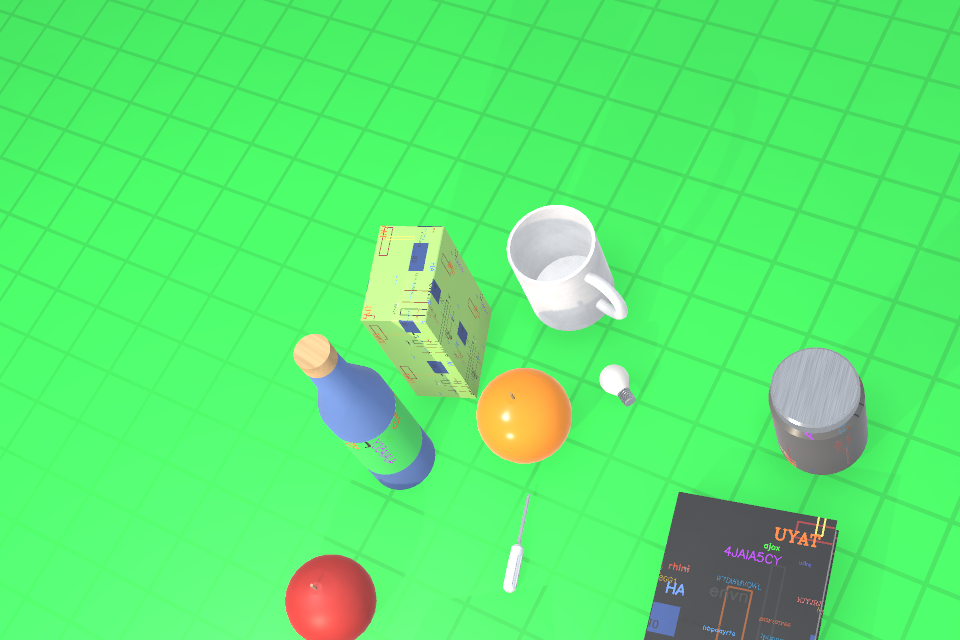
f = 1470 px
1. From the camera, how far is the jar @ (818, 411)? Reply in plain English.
From the viewpoint of this photo, the jar @ (818, 411) is 3.7 ft away.
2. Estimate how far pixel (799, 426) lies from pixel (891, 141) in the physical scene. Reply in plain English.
In the real scene, pixel (891, 141) and pixel (799, 426) are separated by 1.1 ft, point to point.
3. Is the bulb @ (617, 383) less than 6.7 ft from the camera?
Yep
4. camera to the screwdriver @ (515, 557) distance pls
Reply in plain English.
Seen from the camera, the screwdriver @ (515, 557) lies at a depth of 4.1 ft.
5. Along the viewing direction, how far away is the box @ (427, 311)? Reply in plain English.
The box @ (427, 311) appears at a camera distance of 3.9 ft.
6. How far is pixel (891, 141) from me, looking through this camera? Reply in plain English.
The distance from the camera to pixel (891, 141) is 4.4 ft.
